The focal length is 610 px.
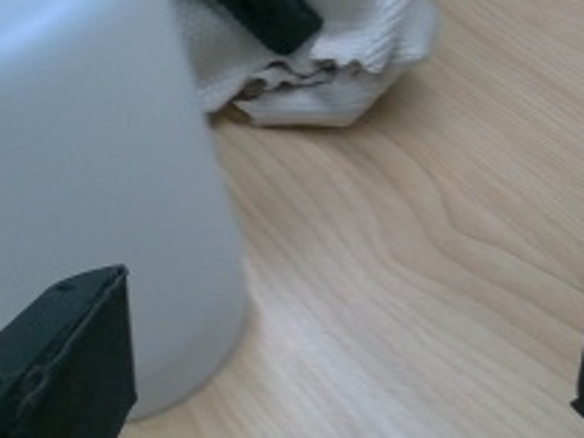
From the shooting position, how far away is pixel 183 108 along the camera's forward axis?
0.138 m

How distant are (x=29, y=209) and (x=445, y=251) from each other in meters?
0.137

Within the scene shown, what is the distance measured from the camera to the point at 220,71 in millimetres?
252

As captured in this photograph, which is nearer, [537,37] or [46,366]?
[46,366]

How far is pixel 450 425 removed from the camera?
0.168 metres

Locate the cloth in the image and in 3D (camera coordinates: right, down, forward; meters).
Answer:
(343,37), at (0.019, -0.067, 0.231)

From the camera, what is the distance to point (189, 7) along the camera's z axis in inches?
9.42

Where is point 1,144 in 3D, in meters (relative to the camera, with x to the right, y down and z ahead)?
(-0.050, -0.013, 0.106)

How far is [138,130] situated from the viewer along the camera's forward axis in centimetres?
12.4

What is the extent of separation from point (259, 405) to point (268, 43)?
13.4 centimetres

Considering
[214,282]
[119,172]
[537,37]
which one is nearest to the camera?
[119,172]

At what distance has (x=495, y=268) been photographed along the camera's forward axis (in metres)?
0.200

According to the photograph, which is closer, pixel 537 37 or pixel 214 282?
pixel 214 282

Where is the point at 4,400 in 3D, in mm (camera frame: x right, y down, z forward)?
(-29, 19, 62)

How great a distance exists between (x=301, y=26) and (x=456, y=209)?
0.087m

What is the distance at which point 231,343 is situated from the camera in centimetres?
18.8

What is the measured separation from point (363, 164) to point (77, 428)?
17.7cm

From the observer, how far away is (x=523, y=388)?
172mm
